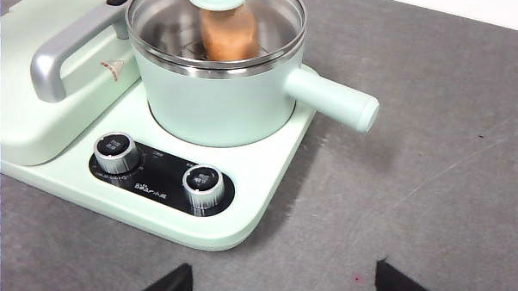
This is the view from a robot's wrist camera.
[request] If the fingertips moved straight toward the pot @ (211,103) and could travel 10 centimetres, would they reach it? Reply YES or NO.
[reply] NO
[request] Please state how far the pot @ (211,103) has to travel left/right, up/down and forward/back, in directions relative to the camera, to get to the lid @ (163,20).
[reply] 5.1 centimetres to the left, then 8.5 centimetres up, then 3.9 centimetres forward
